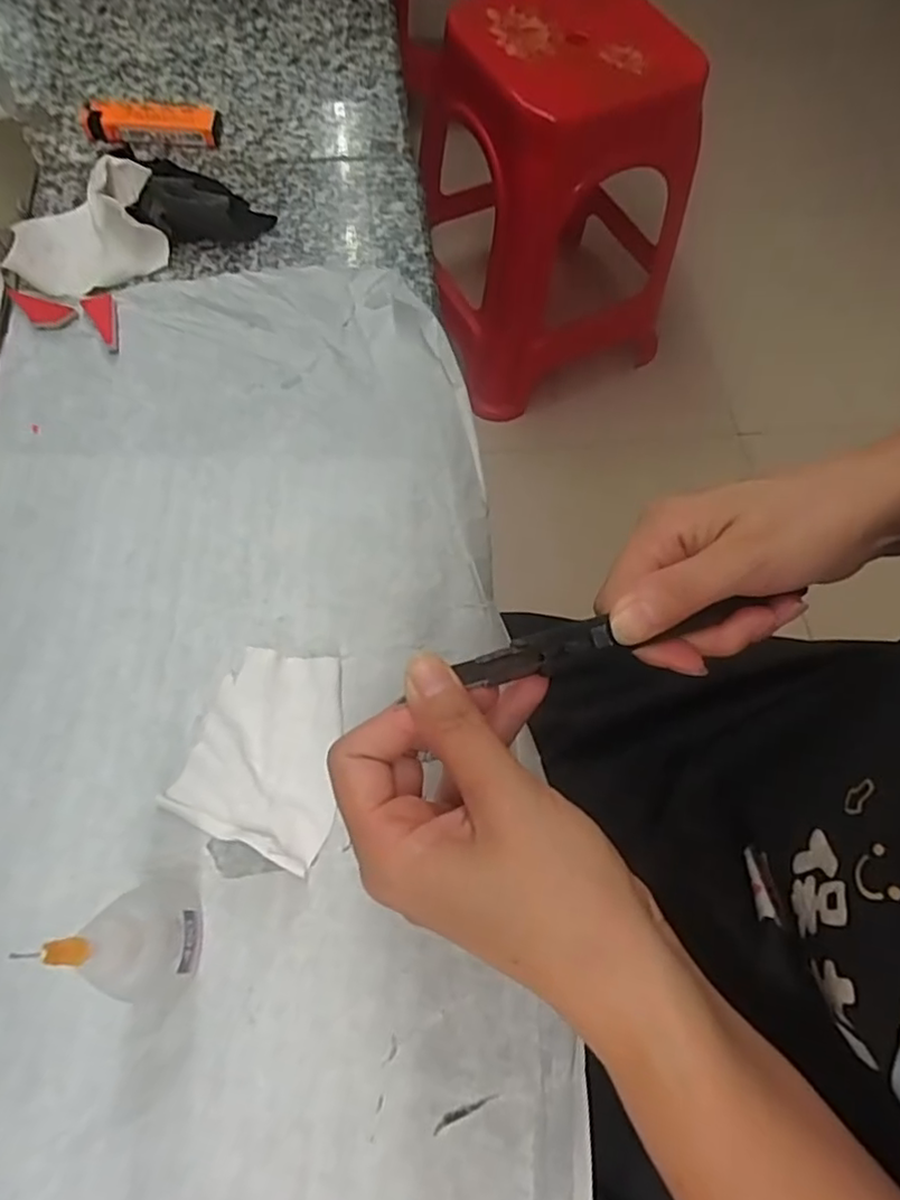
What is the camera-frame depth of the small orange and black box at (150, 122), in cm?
41.0
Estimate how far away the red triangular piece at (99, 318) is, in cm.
34.2
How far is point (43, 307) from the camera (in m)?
0.340
